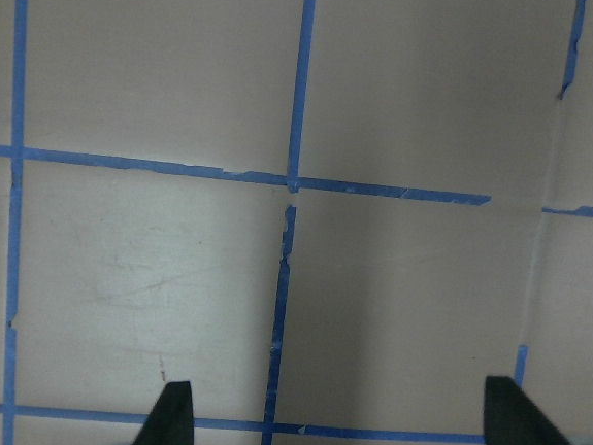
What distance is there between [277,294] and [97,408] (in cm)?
20.1

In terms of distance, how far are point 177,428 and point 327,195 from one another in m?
0.324

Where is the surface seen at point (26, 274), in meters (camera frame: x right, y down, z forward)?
(-0.242, 0.047, 0.429)

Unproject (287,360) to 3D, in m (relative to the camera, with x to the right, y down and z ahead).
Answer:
(-0.009, 0.131, 0.455)

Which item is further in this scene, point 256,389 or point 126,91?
point 256,389

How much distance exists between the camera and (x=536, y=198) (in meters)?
0.450

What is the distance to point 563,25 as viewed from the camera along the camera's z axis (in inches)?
16.95

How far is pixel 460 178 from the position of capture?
1.452ft

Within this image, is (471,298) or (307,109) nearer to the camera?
(307,109)

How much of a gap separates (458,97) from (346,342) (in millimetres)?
250

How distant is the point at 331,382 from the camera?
18.14 inches

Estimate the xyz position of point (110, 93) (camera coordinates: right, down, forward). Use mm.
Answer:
(-160, -112, 413)

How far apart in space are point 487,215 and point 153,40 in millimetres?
340

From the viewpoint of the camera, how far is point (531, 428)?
116mm

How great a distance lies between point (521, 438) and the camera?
121 millimetres

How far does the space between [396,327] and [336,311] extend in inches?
2.36

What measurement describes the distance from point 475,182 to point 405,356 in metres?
0.179

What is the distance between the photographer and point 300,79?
1.384 ft

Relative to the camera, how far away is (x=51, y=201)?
421 mm

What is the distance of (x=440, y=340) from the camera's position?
0.462 m
